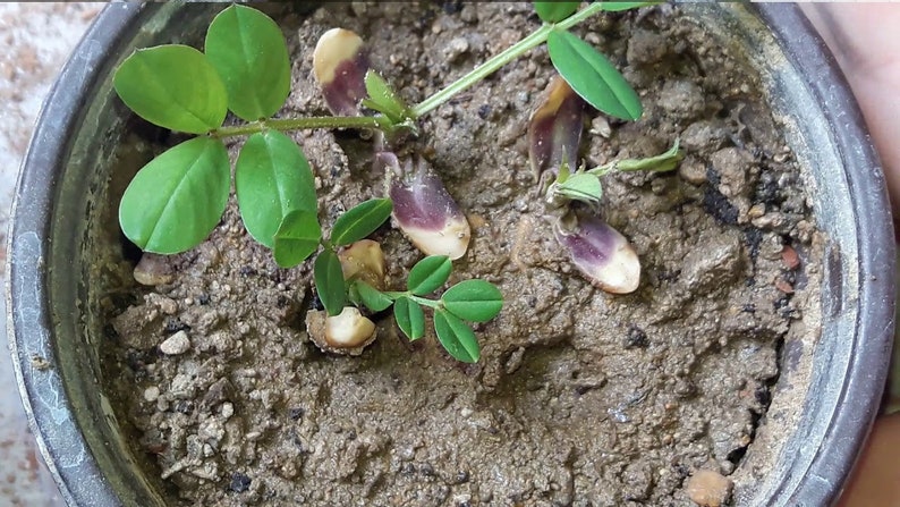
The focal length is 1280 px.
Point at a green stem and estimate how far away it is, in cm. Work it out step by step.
Pixel: (298, 125)
Opposite edges: (212, 132), (378, 119)
Size in pixels = √((378 - 212)² + (132 - 119)²) = 167 px
Physical size ≈ 3.0 cm
Depth = focal length × physical size / size in pixels = 1280 × 3.0 / 167 = 23.0 cm
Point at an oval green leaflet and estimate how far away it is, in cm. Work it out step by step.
Pixel: (271, 183)
Opposite edges: (266, 245), (276, 131)
Size in pixels = √((276 - 266)² + (245 - 131)²) = 114 px
Physical size ≈ 2.0 cm
Depth = focal length × physical size / size in pixels = 1280 × 2.0 / 114 = 22.5 cm
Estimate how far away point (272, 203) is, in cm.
22.3
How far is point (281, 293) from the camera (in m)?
0.249
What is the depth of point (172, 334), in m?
0.248
